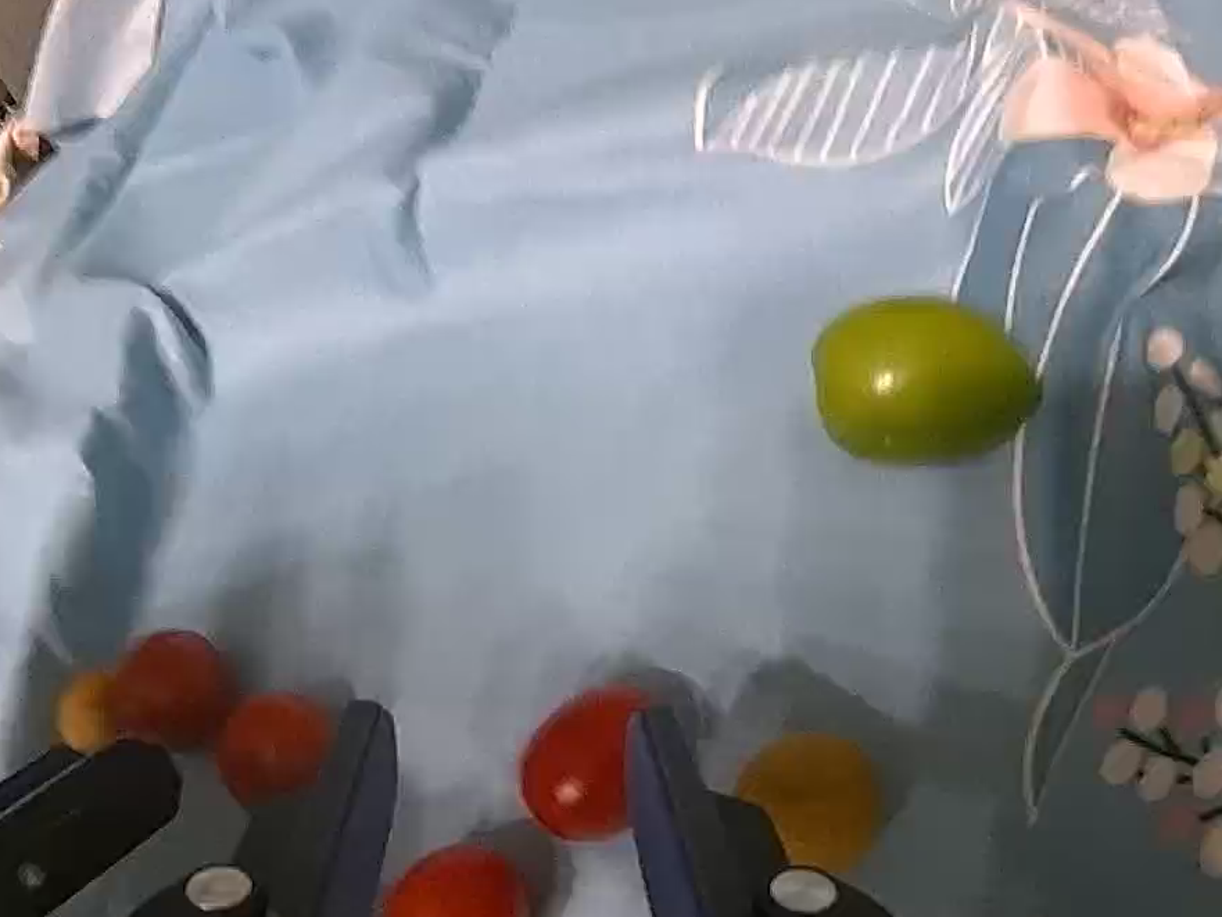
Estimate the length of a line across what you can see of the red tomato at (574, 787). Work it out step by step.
Real span ≈ 2.8 cm
Opposite edges: (565, 842), (591, 688)
Span in the image = √((591 - 565)² + (842 - 688)²) = 156 px
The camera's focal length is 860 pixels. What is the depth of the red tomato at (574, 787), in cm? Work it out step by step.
Depth = focal length × real span / span in the image = 860 × 2.8 / 156 = 15.4 cm
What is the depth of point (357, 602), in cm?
20.8
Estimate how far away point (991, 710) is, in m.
0.13
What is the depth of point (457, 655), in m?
0.19
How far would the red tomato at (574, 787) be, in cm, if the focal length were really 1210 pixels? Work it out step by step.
Depth = focal length × real span / span in the image = 1210 × 2.8 / 156 = 21.7 cm
